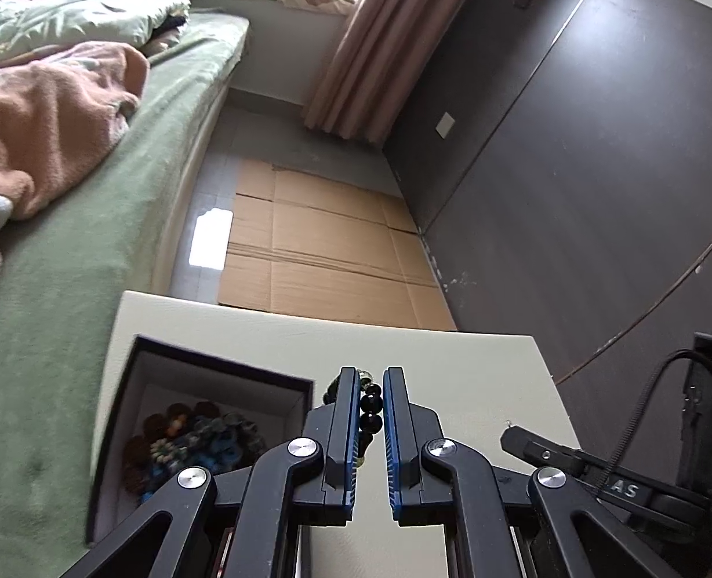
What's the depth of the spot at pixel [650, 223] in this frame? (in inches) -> Approx. 20.6 inches.
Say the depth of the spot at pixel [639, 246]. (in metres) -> Approx. 0.547 metres.
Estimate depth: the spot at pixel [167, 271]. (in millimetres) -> Approx. 560 millimetres.
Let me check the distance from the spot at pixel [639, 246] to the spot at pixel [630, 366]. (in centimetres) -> Approx. 24.1 centimetres.
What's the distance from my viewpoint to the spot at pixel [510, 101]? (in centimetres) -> Approx. 92.3 centimetres.
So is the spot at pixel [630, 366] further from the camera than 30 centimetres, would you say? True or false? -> True.
